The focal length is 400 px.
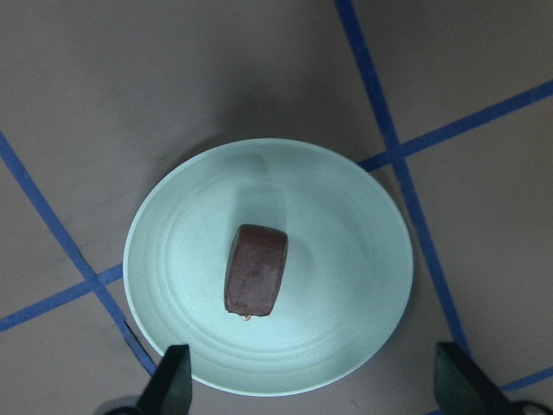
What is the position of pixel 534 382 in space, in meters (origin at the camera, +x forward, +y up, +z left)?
(0.346, -0.153, -0.221)

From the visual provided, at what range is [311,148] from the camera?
248 mm

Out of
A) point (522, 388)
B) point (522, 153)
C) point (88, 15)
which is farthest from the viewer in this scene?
point (522, 388)

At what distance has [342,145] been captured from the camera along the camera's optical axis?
27.5 centimetres

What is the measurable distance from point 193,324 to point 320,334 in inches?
3.90

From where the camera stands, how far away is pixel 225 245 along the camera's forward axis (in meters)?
0.292

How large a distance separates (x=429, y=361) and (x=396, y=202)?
0.146 metres

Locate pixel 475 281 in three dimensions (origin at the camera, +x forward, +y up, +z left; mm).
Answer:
(312, -58, -153)

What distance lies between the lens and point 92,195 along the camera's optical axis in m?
0.280

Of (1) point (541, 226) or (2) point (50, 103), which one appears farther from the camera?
(1) point (541, 226)

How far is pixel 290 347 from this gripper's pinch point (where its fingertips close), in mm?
167

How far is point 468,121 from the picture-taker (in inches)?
10.74

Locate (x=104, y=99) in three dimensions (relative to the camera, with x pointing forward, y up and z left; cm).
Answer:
(26.0, 7.0, 11.5)

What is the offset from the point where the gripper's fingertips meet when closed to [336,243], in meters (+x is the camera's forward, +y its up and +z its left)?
(0.134, 0.031, -0.030)

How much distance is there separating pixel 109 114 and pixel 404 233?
0.212 metres

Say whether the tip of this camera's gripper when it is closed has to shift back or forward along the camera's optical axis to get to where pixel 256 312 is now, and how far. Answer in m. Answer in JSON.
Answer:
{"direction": "forward", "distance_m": 0.099}

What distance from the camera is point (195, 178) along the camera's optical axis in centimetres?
26.6

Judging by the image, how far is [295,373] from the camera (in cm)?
31.5

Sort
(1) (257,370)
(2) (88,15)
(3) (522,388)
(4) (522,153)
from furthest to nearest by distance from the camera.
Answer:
(3) (522,388) → (1) (257,370) → (4) (522,153) → (2) (88,15)

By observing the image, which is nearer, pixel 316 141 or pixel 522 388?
pixel 316 141

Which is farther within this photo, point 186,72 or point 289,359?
point 289,359

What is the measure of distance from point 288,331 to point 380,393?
10.5cm

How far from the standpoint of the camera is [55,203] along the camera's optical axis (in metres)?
0.280

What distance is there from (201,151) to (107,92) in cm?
7.0

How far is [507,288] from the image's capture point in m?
0.315

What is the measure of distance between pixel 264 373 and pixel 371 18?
0.268 metres

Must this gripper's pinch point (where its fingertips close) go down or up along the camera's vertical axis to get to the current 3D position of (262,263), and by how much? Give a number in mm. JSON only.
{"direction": "up", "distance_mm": 23}
